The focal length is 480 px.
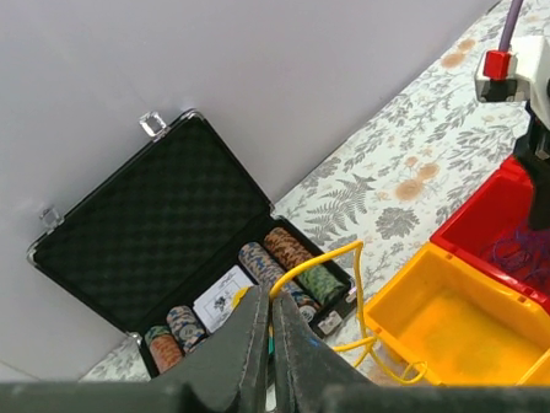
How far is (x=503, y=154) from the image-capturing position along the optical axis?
2.181 feet

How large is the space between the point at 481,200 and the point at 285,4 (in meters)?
0.379

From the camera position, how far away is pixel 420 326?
55.7 cm

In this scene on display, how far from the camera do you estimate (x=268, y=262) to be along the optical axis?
68.5cm

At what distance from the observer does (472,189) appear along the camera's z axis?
65.2 cm

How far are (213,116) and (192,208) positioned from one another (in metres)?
0.136

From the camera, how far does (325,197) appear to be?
0.781m

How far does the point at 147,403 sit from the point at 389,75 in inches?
33.96

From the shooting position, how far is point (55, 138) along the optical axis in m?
0.608

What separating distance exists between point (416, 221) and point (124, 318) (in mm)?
453

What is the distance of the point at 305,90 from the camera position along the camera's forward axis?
76.4cm

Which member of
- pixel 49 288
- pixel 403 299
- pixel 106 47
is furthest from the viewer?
pixel 49 288

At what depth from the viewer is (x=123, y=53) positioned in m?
0.608

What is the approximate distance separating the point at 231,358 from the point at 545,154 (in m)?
0.362

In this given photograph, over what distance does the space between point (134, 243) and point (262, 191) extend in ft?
0.674

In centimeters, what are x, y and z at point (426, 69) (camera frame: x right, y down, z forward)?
(26.8, -24.0, 86.6)

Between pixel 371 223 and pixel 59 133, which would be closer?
pixel 59 133

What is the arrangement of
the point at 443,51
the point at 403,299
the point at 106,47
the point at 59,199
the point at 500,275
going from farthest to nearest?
the point at 443,51 > the point at 59,199 > the point at 106,47 > the point at 403,299 > the point at 500,275

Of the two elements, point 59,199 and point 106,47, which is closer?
point 106,47

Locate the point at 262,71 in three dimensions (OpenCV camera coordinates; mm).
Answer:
(-18, -194, 714)

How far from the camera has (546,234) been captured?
536 millimetres

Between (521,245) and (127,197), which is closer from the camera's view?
(521,245)

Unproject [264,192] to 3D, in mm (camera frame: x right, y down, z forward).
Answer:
(-17, -23, 809)
